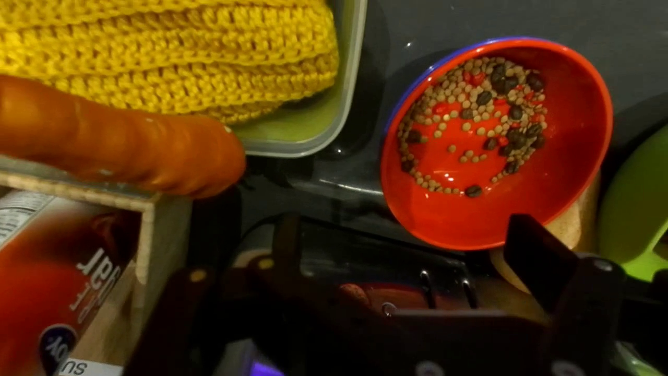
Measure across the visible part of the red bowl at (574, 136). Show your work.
Real size ≈ 13.8 cm
Edges: (383, 193), (607, 90)
Apparent size = √((607 - 383)² + (193 - 90)²) = 247 px
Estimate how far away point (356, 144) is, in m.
0.282
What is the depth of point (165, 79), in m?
0.188
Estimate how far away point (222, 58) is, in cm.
18.5
